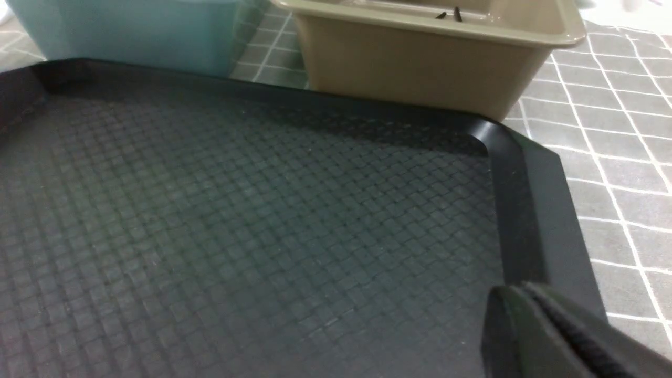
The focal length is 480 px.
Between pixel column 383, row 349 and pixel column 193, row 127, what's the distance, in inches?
Best guess: 8.9 in.
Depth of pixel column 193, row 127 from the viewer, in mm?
Maybe 364 mm.
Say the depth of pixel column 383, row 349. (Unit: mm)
Somewhere near 235 mm.
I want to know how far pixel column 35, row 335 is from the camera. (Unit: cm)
Somewhere near 23.1 cm.
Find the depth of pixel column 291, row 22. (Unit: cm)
Maybe 51.8 cm.
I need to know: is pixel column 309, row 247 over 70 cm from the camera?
Nope.
